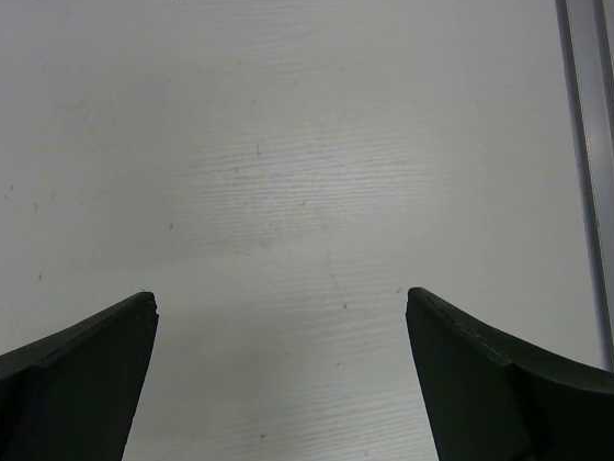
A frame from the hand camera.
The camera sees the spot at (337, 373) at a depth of 28.3 cm.
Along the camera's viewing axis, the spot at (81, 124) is 27.5 cm out.
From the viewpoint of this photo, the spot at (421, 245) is 29.4 cm away.
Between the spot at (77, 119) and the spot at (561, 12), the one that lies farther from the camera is the spot at (561, 12).
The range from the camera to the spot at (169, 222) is 27.7 cm.
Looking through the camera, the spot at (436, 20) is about 30.7 cm away.
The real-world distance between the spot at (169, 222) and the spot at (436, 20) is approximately 23.0 cm.
